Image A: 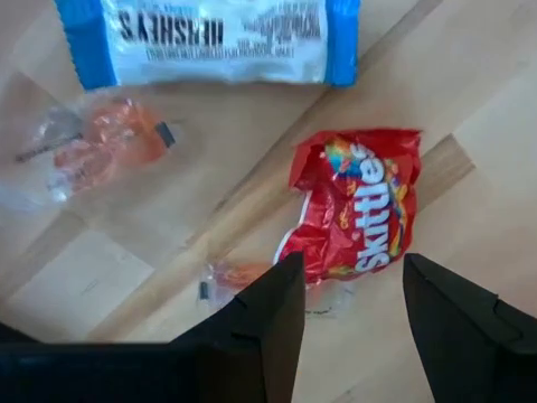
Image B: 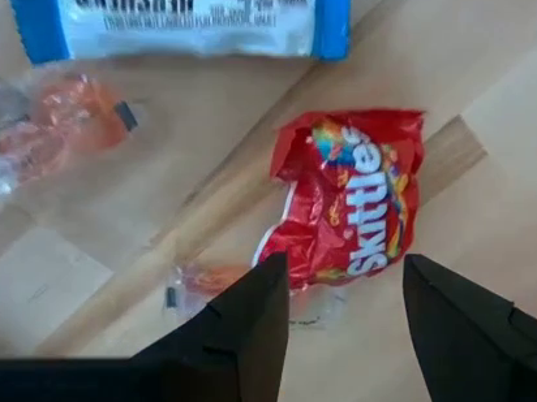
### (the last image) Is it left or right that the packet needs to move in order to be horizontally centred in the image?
Right.

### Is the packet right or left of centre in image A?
Left.

